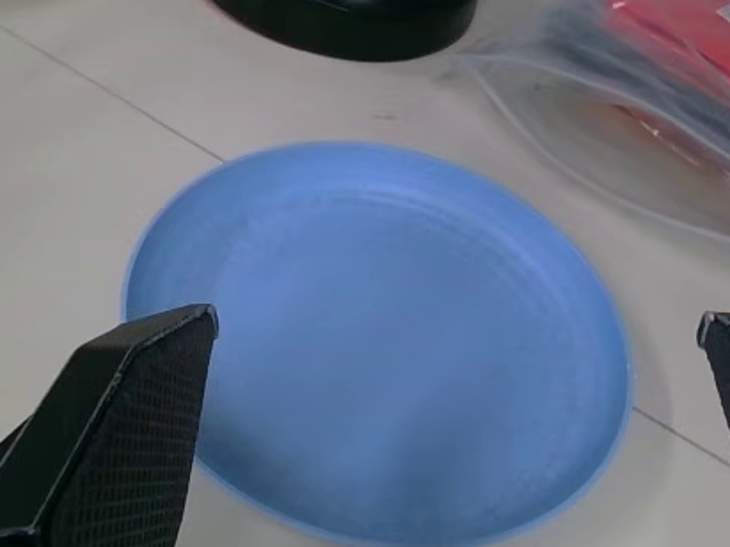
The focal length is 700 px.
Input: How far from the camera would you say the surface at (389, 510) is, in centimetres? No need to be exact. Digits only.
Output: 23
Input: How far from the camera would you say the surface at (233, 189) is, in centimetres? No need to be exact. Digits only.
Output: 30
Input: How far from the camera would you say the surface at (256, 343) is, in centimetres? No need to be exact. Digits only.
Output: 26
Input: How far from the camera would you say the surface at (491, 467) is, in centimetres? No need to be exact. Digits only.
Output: 24
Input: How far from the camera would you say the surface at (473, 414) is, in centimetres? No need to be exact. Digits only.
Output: 26
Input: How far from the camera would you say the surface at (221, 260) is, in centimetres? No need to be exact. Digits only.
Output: 28
